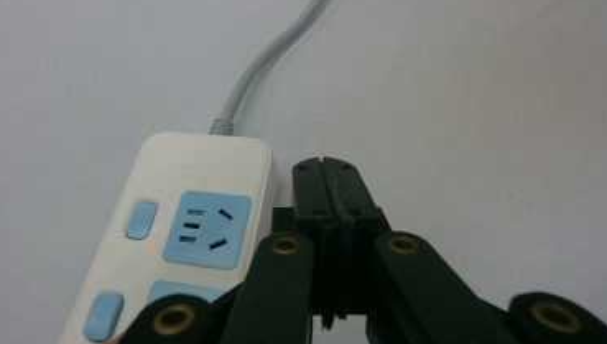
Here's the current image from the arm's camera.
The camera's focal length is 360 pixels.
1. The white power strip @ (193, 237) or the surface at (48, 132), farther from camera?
the surface at (48, 132)
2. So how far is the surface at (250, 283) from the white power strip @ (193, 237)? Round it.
11 cm
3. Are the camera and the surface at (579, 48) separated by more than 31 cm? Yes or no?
no
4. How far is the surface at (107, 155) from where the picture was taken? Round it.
22 cm
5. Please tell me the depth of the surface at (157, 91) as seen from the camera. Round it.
25 cm
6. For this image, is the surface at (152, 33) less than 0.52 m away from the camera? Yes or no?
yes
